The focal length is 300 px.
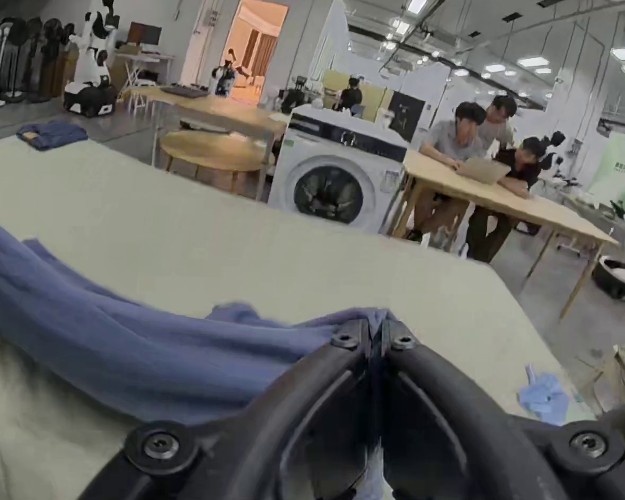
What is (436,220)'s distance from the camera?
2106mm

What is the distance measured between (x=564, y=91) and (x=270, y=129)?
6.543 m

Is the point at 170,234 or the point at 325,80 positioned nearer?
the point at 170,234

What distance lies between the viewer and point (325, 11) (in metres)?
4.725

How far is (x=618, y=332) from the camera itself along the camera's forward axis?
1.704 meters

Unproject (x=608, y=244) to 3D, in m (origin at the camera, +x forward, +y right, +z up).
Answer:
(1.385, 2.003, -0.079)

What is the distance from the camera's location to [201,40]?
4.900 meters

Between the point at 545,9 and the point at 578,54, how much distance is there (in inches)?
95.76

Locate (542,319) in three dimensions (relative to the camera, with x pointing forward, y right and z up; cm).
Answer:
(180.2, 167.9, -61.6)

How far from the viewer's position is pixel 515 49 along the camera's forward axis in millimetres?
5642

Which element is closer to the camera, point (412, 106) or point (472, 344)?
point (472, 344)

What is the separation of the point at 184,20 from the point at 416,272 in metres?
6.329

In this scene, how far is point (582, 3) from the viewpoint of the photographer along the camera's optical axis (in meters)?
3.011

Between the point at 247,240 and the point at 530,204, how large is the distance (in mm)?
1753

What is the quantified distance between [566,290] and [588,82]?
512.3 centimetres

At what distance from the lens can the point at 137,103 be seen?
367.4 centimetres

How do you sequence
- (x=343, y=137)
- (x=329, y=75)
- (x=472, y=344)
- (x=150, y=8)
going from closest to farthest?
(x=472, y=344), (x=343, y=137), (x=150, y=8), (x=329, y=75)

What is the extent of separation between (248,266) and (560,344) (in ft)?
6.907

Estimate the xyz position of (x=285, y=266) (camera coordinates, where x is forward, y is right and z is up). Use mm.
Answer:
(736, -65, -42)

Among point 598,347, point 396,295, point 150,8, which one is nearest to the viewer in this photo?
point 396,295

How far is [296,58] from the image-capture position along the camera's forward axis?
5.276m

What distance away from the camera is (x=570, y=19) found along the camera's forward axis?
9.959 feet

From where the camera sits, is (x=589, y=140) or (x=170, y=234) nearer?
(x=170, y=234)
